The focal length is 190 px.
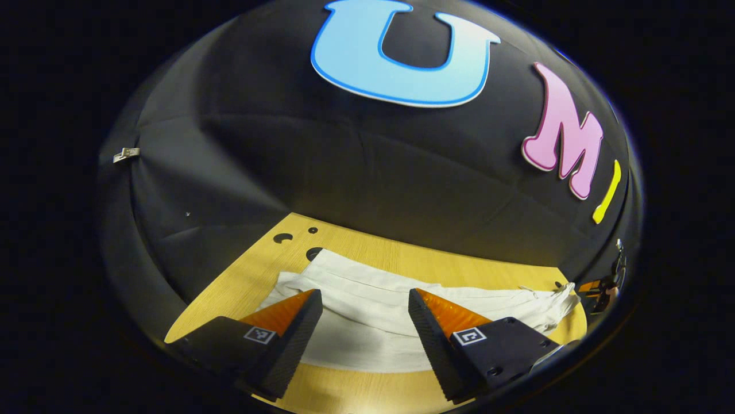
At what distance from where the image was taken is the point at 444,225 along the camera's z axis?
0.38 metres

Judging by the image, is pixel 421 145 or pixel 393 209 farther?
pixel 393 209

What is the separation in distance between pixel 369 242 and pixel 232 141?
0.43 meters

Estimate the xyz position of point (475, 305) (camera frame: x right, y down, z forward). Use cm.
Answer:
(21.6, 21.4, 27.2)

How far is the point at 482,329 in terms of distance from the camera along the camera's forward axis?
0.203ft

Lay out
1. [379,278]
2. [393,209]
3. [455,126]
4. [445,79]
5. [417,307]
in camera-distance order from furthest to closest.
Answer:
[393,209], [379,278], [455,126], [445,79], [417,307]

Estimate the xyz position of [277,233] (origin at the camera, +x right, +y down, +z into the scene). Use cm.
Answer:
(-21.1, 6.0, 39.2)

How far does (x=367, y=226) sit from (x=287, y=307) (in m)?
0.34

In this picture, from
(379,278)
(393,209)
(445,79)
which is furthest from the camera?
(393,209)

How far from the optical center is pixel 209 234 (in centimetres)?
39.1

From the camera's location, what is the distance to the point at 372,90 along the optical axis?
213 mm

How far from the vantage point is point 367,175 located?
1.091 ft

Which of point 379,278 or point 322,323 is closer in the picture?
point 322,323

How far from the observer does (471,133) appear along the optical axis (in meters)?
0.24

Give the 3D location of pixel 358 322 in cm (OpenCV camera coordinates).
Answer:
(-1.2, 18.2, 21.9)

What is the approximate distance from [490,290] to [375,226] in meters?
0.34

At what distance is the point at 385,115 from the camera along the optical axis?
0.810ft

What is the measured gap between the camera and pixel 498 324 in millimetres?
61

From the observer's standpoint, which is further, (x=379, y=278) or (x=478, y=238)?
(x=478, y=238)

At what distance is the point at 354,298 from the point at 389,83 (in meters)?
0.37

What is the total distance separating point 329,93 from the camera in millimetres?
230

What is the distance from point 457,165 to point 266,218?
0.49 metres

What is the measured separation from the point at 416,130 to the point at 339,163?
0.503 ft
